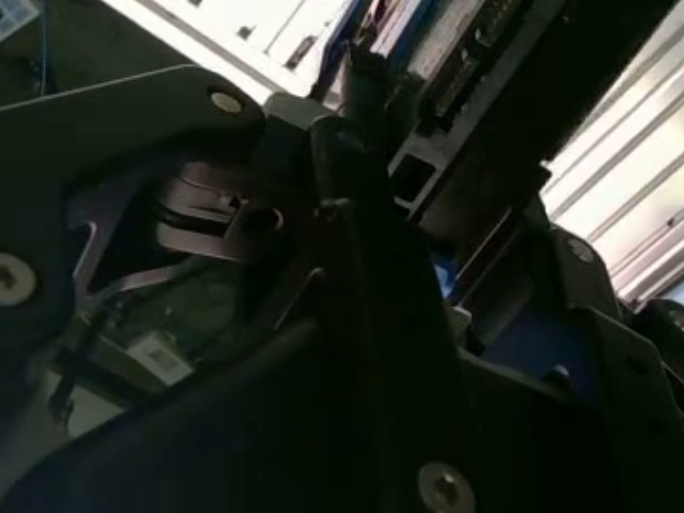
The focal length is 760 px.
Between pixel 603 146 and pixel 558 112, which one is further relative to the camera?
pixel 603 146

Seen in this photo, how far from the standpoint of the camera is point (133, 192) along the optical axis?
0.317ft

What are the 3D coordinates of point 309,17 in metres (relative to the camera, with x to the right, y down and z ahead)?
(-0.022, -0.166, 0.512)

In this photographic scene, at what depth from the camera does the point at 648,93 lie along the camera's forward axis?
526mm

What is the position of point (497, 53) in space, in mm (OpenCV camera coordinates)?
(25, -32, 116)

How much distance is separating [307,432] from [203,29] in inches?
19.30

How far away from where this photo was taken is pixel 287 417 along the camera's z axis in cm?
7.5

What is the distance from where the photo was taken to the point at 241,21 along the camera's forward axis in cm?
51.7

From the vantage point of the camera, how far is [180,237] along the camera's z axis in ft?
0.354

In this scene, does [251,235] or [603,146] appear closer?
[251,235]

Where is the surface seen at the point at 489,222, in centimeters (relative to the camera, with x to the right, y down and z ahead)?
(2.6, -0.6, 13.1)

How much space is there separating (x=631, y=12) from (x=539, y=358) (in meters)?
0.053

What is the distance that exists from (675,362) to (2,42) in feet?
5.036

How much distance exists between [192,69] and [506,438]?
0.225 ft

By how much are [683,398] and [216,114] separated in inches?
3.07

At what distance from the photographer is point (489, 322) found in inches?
4.97

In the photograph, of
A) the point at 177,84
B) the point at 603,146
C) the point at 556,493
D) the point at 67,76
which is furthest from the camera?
the point at 67,76

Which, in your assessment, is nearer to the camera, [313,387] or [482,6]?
[313,387]

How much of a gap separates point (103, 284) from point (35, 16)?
1.461 meters

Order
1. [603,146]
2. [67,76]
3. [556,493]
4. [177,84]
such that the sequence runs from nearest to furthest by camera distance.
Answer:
1. [556,493]
2. [177,84]
3. [603,146]
4. [67,76]

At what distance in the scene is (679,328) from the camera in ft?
0.379

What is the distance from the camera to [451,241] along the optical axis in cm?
13.3

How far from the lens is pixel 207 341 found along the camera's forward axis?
186.0 cm
